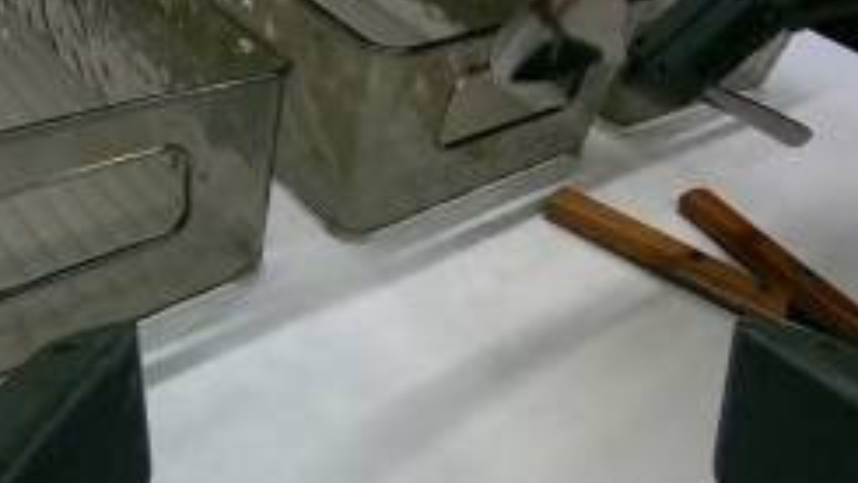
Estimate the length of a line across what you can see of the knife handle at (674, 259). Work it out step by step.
Physical size: about 9.8 cm
Edge pixels: (550, 200), (787, 313)
Size in the image = sqrt((787 - 550)^2 + (313 - 200)^2) = 263 px
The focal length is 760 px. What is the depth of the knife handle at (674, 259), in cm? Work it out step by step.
Depth = focal length * physical size / size in the image = 760 * 9.8 / 263 = 28.3 cm
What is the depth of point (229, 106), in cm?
20.2
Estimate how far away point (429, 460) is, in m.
0.218
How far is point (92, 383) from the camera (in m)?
0.082
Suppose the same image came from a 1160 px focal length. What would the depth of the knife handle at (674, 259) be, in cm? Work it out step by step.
Depth = focal length * physical size / size in the image = 1160 * 9.8 / 263 = 43.2 cm
